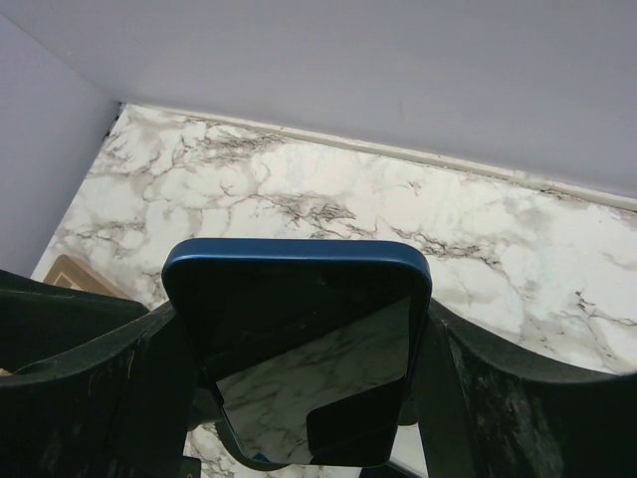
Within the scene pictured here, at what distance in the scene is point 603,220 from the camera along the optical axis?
0.321 m

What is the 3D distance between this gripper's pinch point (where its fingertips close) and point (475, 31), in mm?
206

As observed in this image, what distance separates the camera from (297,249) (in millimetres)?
98

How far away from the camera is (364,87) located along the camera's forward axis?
346 mm

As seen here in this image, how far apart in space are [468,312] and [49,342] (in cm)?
29.8

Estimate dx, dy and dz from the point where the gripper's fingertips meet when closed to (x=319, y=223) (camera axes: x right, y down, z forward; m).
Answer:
(0.005, -0.038, 0.268)

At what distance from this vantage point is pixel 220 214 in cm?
47.0

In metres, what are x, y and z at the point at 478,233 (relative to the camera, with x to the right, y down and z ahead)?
(0.143, -0.007, 0.355)

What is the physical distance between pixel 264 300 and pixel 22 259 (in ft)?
2.109

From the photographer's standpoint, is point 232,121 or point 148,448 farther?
point 232,121

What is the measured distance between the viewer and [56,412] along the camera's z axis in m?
0.065

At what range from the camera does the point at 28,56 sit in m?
0.530

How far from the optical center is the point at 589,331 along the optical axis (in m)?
0.300

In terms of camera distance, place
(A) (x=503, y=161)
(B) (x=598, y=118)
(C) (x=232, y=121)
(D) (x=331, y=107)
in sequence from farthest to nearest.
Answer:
(C) (x=232, y=121) > (D) (x=331, y=107) > (A) (x=503, y=161) > (B) (x=598, y=118)

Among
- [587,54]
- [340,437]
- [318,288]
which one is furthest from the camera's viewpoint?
[587,54]

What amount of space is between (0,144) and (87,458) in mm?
625

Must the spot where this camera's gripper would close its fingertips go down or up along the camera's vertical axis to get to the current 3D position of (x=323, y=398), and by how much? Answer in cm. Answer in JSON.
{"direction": "down", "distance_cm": 3.6}

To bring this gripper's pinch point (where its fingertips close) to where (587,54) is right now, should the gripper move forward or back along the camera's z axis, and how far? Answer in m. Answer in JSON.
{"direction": "forward", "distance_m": 0.077}

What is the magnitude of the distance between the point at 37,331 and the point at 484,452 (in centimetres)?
17.0

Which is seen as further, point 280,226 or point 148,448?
point 280,226

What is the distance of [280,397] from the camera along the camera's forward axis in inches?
5.47

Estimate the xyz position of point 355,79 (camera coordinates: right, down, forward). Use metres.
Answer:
(0.030, -0.142, 0.342)

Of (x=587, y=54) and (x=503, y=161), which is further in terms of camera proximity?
(x=503, y=161)

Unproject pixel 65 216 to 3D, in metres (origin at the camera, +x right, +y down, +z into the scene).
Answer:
(-0.383, -0.037, 0.579)

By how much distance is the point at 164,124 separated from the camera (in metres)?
0.562

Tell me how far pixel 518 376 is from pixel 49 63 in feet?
2.312

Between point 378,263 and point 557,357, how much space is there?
282 millimetres
